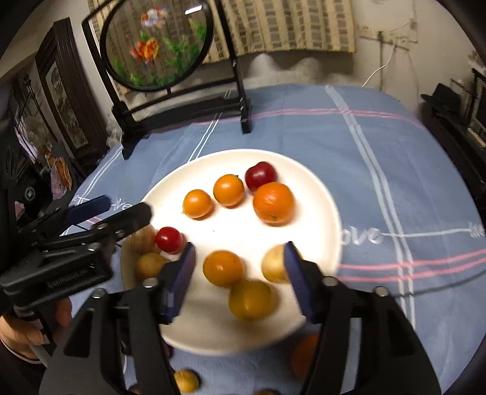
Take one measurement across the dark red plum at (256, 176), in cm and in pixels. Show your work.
True size ≈ 3.8 cm
Edge pixels: (245, 183), (274, 168)
Size in pixels = √((274 − 245)² + (183 − 168)²) = 33 px
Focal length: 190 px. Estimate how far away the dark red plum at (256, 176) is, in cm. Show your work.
Depth = focal length × true size ÷ size in pixels = 190 × 3.8 ÷ 33 = 21.9 cm
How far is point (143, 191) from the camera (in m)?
0.310
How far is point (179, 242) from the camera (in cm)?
20.4
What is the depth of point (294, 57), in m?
0.729
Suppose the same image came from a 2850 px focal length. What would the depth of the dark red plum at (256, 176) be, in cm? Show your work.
Depth = focal length × true size ÷ size in pixels = 2850 × 3.8 ÷ 33 = 328.2 cm
